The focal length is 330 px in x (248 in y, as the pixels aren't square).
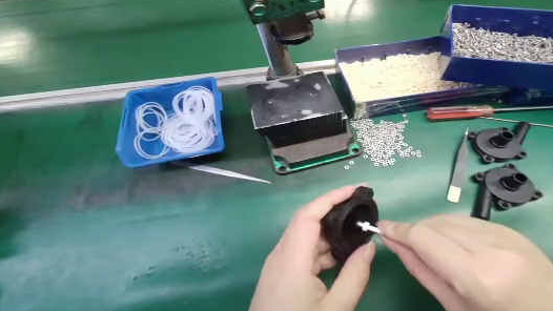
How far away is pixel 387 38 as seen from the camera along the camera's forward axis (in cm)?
85.0

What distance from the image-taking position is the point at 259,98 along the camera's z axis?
35.8 centimetres

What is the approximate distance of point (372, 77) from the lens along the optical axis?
0.460 m

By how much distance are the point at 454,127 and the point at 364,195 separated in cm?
23.1

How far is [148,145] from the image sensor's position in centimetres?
47.6

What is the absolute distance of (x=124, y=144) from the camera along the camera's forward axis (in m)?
0.437

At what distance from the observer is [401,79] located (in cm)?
44.7

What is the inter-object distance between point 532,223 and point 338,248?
0.239 metres

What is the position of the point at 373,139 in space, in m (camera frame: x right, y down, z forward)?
(0.126, -0.027, 0.432)

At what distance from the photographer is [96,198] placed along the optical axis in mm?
472

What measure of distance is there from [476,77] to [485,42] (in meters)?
0.072

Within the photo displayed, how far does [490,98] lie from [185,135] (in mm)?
430

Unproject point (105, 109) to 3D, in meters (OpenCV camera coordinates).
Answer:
(-0.259, -0.096, 0.536)

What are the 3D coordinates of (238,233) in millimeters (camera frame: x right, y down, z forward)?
(-38, 104, 422)

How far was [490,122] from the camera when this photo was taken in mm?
419

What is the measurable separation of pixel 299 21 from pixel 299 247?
8.12 inches

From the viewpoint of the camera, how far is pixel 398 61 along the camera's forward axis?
0.448m
